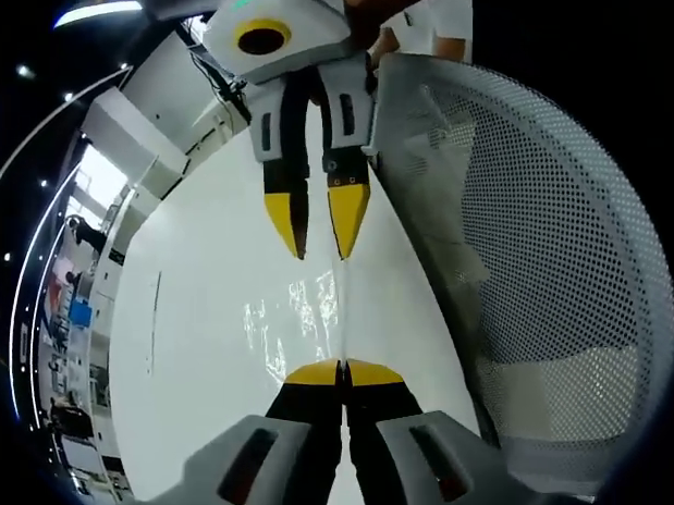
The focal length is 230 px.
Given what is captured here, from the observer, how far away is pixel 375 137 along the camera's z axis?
0.122 metres

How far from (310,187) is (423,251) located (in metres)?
0.203

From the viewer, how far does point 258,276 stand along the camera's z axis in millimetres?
322

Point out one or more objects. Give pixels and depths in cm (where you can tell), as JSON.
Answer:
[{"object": "clear plastic zip bag", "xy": [301, 317]}, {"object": "white table", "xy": [192, 317], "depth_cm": 35.8}]

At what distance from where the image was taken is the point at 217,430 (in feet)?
0.771

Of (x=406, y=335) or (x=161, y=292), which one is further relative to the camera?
(x=161, y=292)

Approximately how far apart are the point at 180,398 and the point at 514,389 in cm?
50.1

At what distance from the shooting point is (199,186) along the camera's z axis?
2.029 ft

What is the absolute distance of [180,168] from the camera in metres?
3.012

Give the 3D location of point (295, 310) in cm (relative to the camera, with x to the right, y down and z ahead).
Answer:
(-5.0, 7.0, 27.1)

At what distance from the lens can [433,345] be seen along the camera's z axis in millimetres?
191

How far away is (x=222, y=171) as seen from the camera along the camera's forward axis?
22.60 inches

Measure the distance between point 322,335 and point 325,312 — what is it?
2.6cm

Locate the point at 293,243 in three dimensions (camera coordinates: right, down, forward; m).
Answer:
(-0.030, -0.006, 0.159)

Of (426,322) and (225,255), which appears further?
(225,255)

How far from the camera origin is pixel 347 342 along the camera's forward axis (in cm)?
22.8

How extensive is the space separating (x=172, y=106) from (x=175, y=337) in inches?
176.50

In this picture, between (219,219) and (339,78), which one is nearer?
(339,78)
